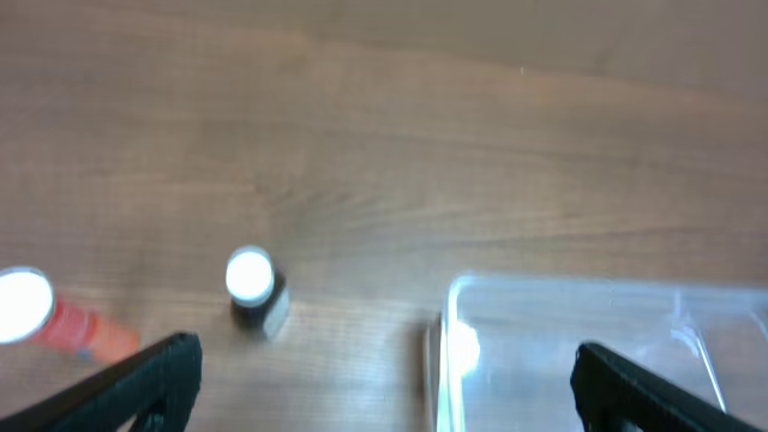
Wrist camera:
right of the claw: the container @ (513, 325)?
yes
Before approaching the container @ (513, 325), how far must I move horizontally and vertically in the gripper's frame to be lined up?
Shift 12.7cm right and 19.6cm down.
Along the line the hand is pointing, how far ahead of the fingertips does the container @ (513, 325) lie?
Roughly 23.0cm ahead of the tips.
